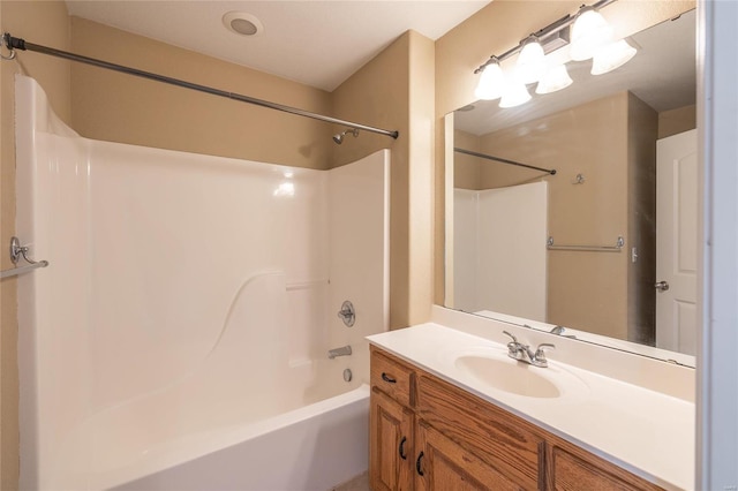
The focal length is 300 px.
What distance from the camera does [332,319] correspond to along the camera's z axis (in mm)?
2295

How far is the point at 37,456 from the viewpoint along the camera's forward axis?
104 centimetres

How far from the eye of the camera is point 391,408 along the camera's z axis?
4.39 feet

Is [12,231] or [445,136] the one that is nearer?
[12,231]

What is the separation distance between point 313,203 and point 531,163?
4.87 ft

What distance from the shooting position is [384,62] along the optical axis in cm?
186

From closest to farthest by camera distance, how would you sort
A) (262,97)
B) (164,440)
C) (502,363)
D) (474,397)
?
1. (474,397)
2. (502,363)
3. (164,440)
4. (262,97)

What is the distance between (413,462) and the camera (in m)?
1.22

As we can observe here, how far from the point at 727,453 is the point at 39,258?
1.84 metres

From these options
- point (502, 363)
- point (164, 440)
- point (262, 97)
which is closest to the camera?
point (502, 363)

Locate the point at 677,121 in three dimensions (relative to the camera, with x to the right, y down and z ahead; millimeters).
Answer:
(992, -399, 971)

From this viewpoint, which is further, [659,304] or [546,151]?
[546,151]

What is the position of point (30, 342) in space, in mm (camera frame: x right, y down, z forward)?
(-1173, 338, 1046)

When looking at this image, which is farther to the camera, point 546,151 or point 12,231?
point 546,151

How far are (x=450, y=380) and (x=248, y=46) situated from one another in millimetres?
2171

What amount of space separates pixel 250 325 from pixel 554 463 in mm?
1787

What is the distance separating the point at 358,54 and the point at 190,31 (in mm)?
981

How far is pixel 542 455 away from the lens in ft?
2.67

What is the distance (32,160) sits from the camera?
42.2 inches

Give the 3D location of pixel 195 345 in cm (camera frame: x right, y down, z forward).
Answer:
(-109, 63, 189)

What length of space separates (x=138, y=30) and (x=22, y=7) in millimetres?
764

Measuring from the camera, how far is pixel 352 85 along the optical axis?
2.19 m

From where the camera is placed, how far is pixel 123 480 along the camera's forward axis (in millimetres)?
1048
